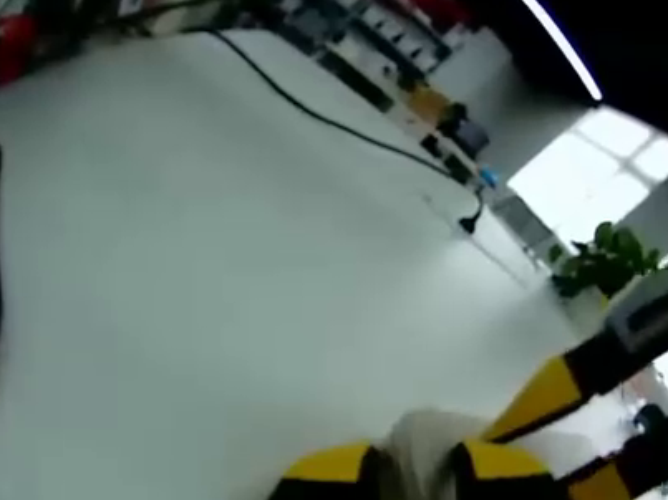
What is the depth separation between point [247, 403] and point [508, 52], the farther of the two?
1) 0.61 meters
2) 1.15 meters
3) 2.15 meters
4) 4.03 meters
4
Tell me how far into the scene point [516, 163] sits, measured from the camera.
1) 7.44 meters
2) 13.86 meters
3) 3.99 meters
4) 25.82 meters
3
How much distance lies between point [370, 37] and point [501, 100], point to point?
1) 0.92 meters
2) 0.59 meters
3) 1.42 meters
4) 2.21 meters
4
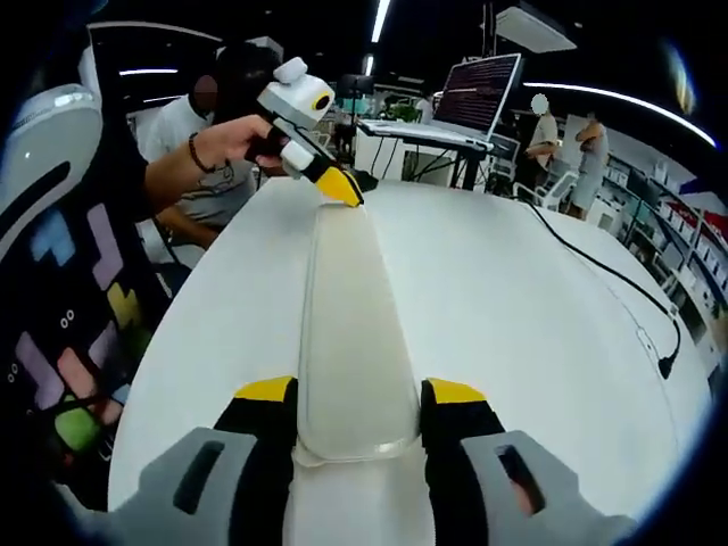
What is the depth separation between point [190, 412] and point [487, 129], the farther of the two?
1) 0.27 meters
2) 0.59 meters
1
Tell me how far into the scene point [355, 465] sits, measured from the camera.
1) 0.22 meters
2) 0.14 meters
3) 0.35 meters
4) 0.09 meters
4
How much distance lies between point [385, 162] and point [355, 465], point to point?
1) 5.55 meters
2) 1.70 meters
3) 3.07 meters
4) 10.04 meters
2
